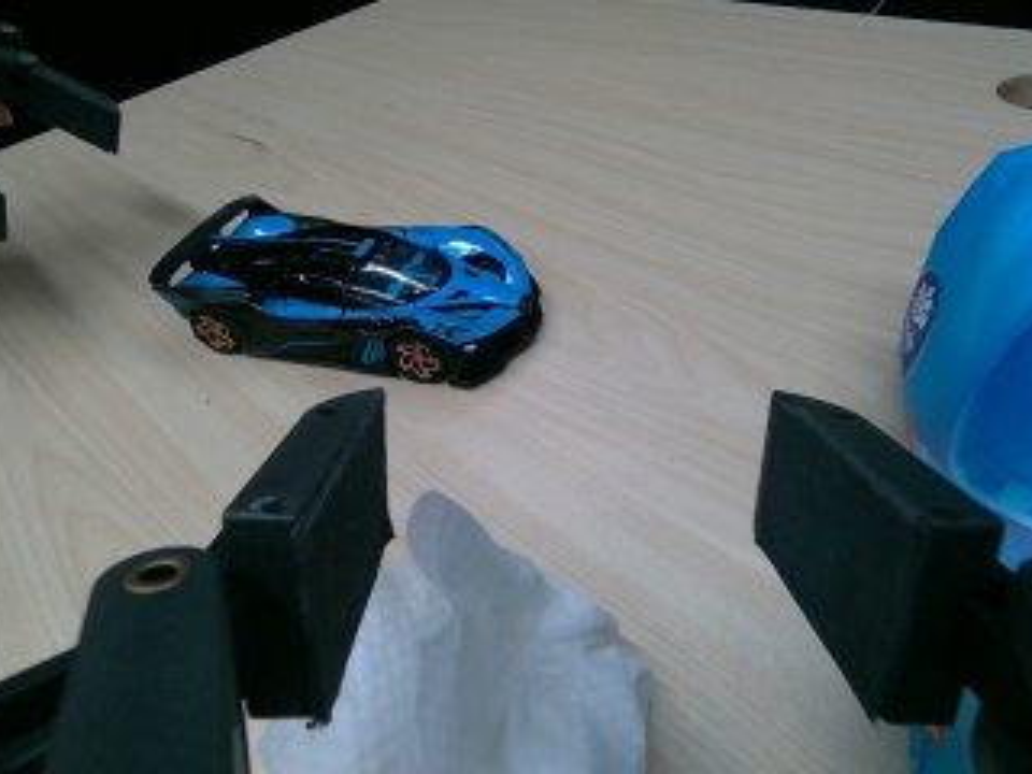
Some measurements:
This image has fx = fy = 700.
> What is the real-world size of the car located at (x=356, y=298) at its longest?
~6.0 inches.
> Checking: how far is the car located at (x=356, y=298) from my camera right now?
~10.1 inches.
